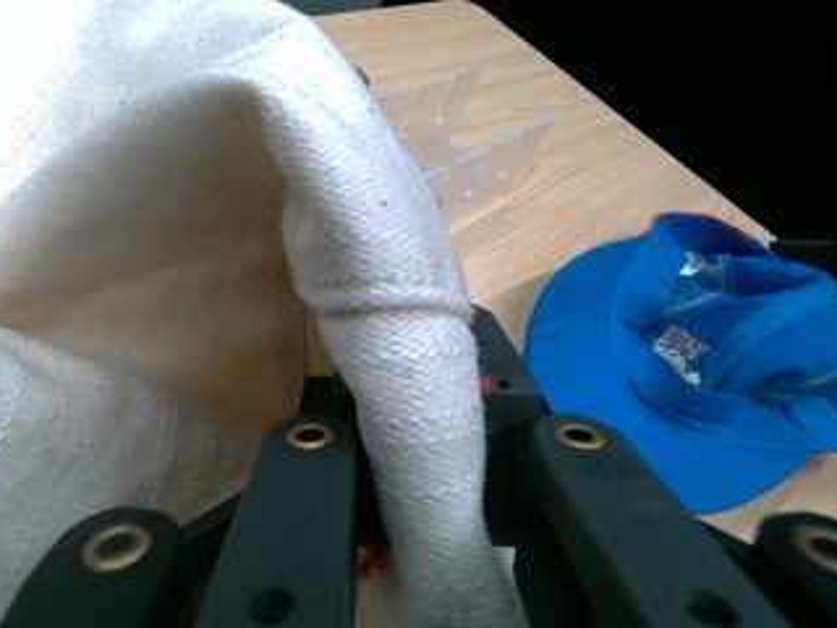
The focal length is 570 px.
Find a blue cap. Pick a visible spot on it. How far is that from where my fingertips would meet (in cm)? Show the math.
Where the fingertips would meet: at (407, 347), depth: about 11.2 cm
Blue cap: at (691, 341), depth: about 33.2 cm
Forward = object depth - fingertip depth = 33.2 - 11.2 = 22.0 cm
Right of the fingertips: about 18.9 cm
Down from the fingertips: about 1.0 cm
Total distance = sqrt(forward^2 + right^2 + down^2) = sqrt(22.0^2 + 18.9^2 + 1.0^2) = 29.0 cm
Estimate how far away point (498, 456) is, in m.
0.080
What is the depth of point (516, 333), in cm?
34.4
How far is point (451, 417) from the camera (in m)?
0.073
